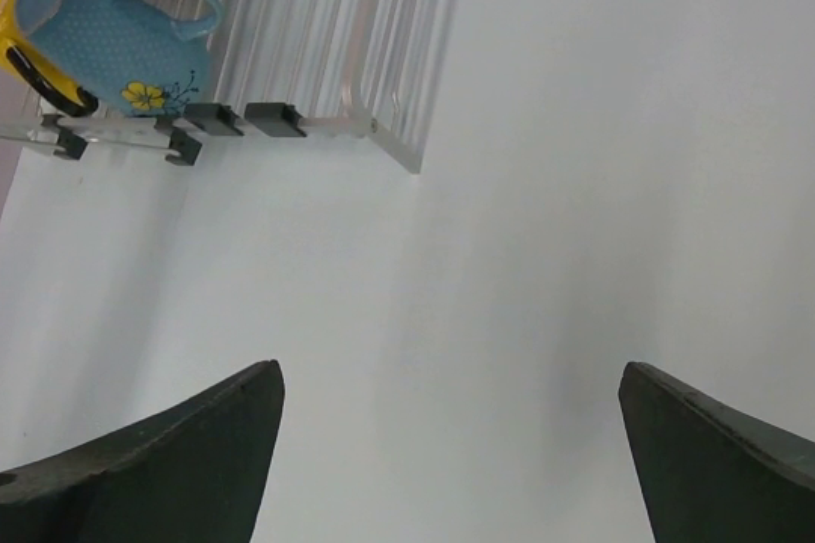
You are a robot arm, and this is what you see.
<question>From the camera's view, which side of the light blue cup, right or left, is farther from the gripper? Return JSON.</question>
<answer>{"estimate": "left"}</answer>
<question>To bring the light blue cup to the middle of the view, should the viewport pan left or right? Return JSON.</question>
<answer>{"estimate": "left"}</answer>
